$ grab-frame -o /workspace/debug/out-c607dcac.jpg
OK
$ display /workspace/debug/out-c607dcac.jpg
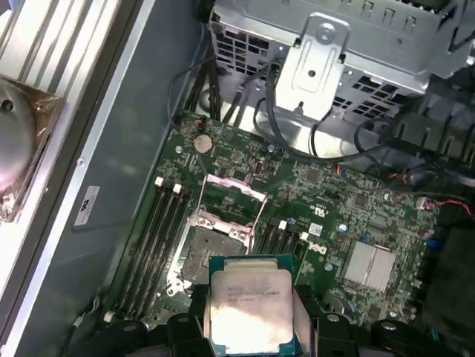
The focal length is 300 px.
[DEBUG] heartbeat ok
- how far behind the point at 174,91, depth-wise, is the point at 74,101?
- about 5.5 cm
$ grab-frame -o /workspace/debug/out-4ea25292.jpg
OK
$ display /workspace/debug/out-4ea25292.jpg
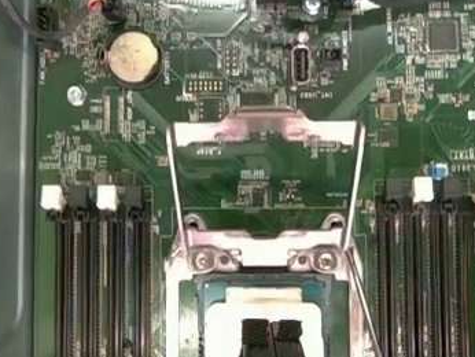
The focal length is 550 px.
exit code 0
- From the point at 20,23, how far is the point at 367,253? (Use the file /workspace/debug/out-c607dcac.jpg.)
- about 48.9 cm
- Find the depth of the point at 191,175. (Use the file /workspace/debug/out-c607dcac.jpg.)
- about 32.2 cm
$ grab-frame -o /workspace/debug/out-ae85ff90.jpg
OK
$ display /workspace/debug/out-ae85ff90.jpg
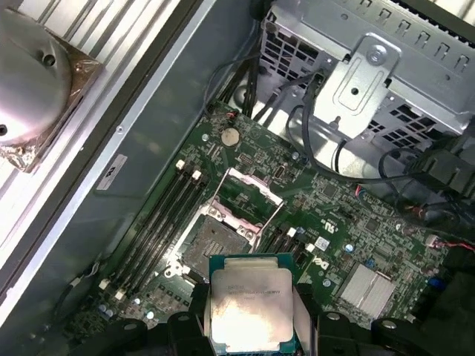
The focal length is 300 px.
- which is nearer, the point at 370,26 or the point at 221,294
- the point at 221,294
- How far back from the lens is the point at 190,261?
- about 31.4 cm
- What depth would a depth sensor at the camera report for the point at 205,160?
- about 32.4 cm
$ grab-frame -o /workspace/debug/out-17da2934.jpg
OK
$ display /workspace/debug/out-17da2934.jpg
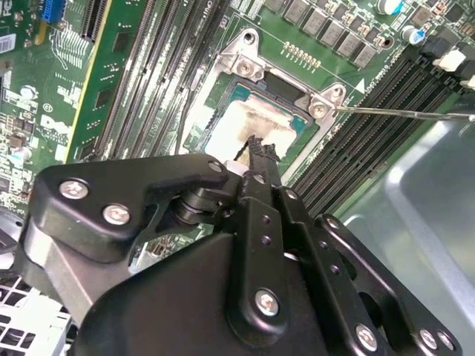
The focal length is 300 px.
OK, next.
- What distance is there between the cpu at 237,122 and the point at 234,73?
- about 2.6 cm
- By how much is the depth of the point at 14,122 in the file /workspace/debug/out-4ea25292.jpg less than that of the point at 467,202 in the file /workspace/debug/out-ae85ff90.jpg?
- 4.5 cm
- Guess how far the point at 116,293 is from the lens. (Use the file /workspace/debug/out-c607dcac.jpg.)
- about 31.2 cm
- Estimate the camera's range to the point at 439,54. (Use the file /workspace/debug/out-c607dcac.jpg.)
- about 22.1 cm
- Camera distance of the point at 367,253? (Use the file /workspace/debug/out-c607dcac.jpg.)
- about 30.4 cm
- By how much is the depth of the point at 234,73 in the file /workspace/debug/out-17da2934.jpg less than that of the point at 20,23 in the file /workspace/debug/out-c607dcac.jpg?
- 20.9 cm
